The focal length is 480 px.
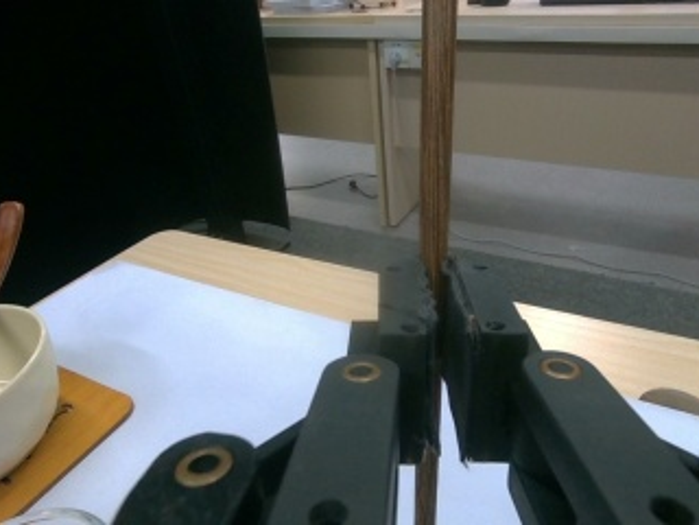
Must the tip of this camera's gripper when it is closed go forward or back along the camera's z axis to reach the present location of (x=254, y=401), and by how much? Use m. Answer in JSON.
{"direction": "forward", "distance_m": 0.208}

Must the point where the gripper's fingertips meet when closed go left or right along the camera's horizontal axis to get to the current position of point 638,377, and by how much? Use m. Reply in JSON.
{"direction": "right", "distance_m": 0.187}

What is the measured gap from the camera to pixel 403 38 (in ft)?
4.744

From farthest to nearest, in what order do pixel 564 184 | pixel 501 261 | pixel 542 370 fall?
pixel 564 184, pixel 501 261, pixel 542 370

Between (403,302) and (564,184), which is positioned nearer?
(403,302)

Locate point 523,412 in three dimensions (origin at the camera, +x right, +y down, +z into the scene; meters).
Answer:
(0.026, 0.022, 0.068)

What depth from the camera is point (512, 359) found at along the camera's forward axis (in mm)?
74

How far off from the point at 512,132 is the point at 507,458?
59.85 inches

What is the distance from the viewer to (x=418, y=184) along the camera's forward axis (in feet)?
6.424

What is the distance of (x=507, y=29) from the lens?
1269 mm

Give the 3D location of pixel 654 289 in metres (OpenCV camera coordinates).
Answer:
(0.945, 0.085, 1.394)

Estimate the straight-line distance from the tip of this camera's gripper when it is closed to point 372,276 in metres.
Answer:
0.349

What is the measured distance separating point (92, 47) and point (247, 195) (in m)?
0.578

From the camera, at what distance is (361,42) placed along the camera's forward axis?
153.9 cm

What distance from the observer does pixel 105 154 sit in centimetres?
119.3

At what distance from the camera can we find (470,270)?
0.093 metres

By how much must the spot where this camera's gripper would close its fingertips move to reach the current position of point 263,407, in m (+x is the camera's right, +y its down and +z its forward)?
(-0.073, 0.088, 0.202)

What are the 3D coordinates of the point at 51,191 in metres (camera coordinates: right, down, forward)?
(-0.640, -0.153, 1.076)

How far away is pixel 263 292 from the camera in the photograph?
454 millimetres

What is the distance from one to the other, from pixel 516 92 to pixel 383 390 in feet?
4.904

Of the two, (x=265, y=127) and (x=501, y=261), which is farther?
(x=501, y=261)

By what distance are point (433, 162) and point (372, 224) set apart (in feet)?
6.047

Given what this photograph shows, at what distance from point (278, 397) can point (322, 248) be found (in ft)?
4.837

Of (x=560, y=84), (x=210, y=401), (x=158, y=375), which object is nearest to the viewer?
(x=210, y=401)

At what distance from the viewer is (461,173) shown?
7.416 ft

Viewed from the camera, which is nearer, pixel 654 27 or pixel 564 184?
pixel 654 27
